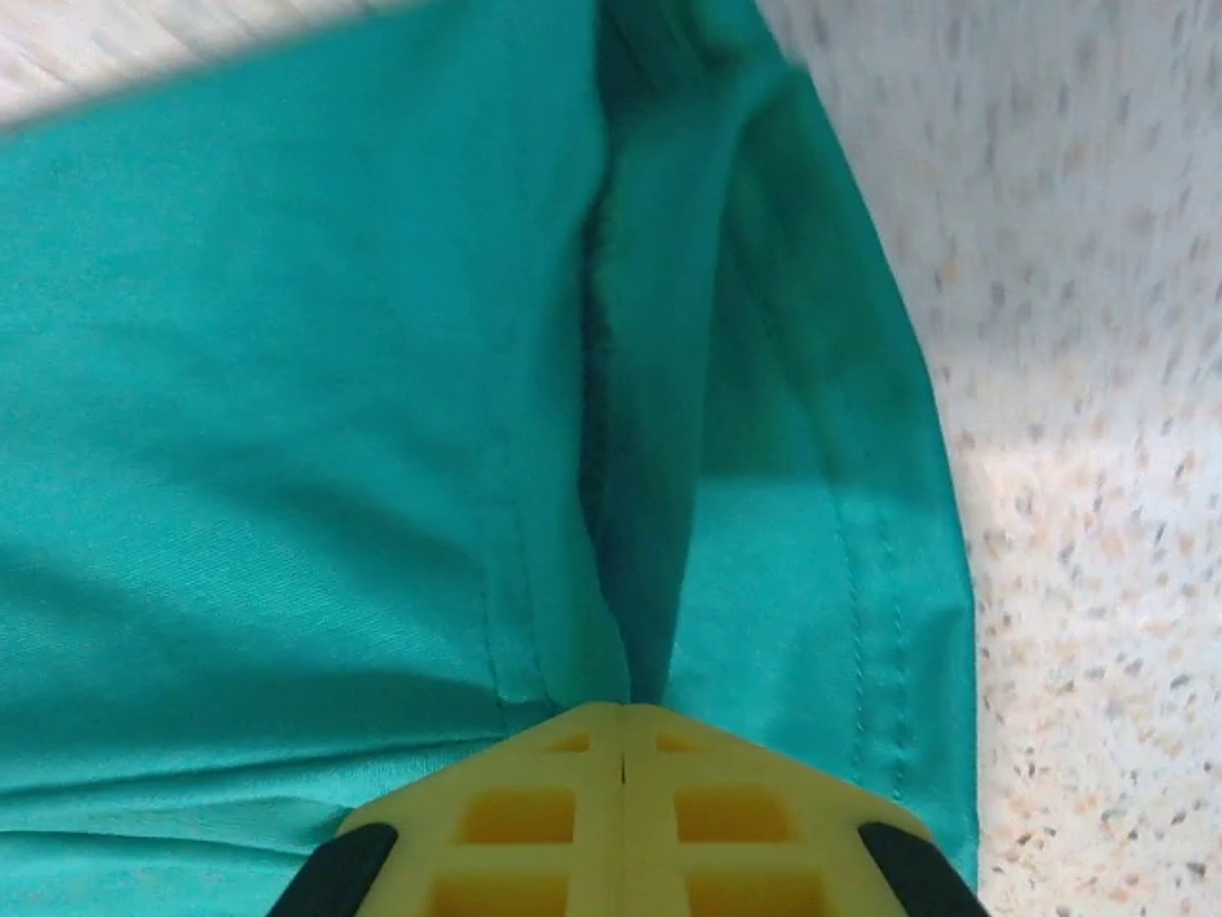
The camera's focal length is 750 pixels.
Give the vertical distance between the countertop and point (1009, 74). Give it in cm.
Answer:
0.0 centimeters
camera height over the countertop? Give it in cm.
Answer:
12.2 centimeters
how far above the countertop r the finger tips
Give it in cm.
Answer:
4.4 centimeters
